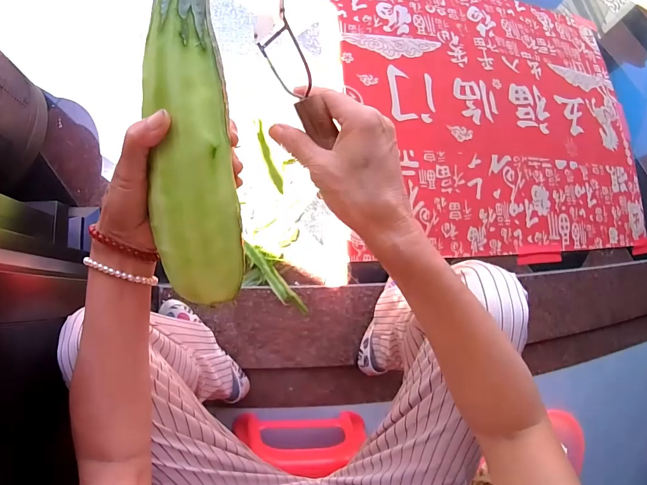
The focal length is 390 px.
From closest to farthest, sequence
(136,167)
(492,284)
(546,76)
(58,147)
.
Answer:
(136,167)
(492,284)
(58,147)
(546,76)

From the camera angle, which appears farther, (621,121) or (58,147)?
(621,121)

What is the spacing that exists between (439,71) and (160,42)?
2.767 ft

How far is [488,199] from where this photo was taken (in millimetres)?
864

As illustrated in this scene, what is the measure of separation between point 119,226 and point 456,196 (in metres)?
0.75

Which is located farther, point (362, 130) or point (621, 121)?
point (621, 121)

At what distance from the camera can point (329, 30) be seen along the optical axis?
0.86 meters

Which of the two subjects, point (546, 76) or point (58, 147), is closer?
point (58, 147)

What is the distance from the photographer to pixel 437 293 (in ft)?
0.84

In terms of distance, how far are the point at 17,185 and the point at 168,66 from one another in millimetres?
755

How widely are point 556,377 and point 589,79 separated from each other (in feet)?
3.07

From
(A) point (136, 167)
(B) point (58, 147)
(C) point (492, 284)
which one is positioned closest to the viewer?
(A) point (136, 167)

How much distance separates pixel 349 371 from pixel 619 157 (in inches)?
42.92

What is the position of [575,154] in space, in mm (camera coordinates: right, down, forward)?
(738, -238, 941)

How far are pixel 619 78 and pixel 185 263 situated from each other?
1.61m

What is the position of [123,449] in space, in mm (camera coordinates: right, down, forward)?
(-155, 171, 253)

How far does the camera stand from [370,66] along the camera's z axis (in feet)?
2.84

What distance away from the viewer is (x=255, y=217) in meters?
0.77

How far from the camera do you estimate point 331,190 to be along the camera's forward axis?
25.2cm

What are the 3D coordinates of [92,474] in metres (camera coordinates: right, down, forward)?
(-0.180, 0.193, 0.234)

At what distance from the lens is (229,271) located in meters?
0.27

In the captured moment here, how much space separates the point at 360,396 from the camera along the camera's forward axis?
76.0 cm

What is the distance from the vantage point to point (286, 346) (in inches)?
28.34
